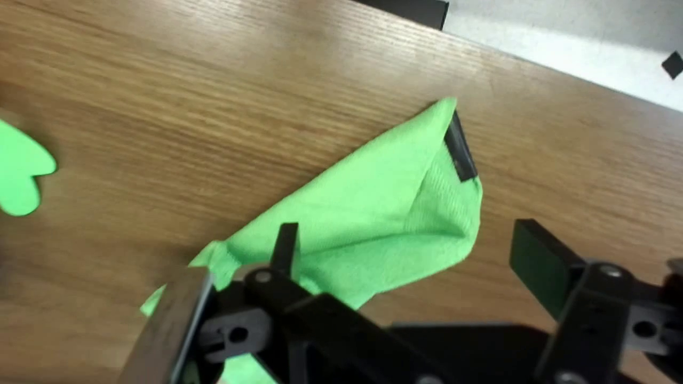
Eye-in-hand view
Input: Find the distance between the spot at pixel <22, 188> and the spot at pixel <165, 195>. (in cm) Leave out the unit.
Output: 8
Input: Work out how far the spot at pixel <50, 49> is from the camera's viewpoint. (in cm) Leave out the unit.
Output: 23
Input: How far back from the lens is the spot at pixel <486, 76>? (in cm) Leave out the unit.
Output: 26
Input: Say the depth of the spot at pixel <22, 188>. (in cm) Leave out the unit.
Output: 24
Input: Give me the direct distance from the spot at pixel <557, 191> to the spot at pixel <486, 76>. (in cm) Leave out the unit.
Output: 10
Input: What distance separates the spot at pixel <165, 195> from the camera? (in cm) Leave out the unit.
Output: 26
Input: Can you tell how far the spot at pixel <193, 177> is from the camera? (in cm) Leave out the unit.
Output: 26
